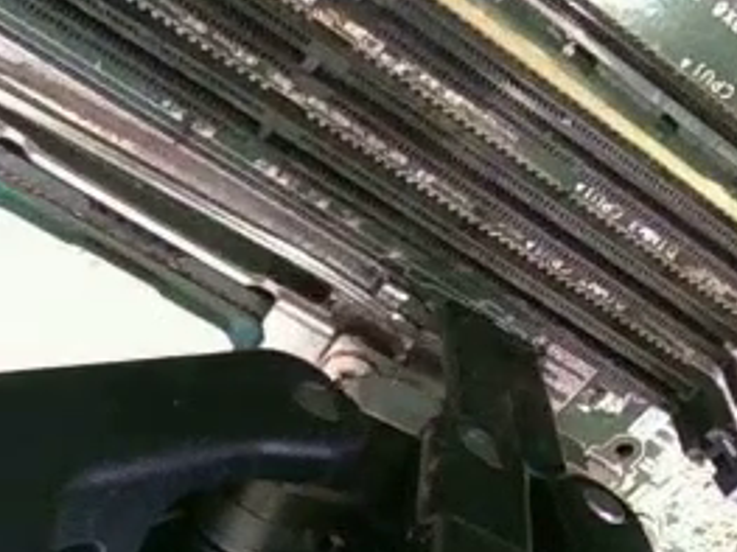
Prompt: what depth is the spot at (315,214) at
(in centimeters)
Response: About 15.0 cm.

Prompt: Find the depth of the spot at (696,390). (in centimeters)
Response: About 15.8 cm.

Prompt: Work out how far the spot at (407,46) is from the spot at (351,88). (in centimeters)
Response: About 0.9 cm.

Prompt: Where along the depth axis is the spot at (407,46), counting from the camera (centimeters)?
Response: About 13.8 cm.

Prompt: What depth would a depth sensor at the camera report for the spot at (379,410) (centimeters)?
Response: About 13.1 cm.

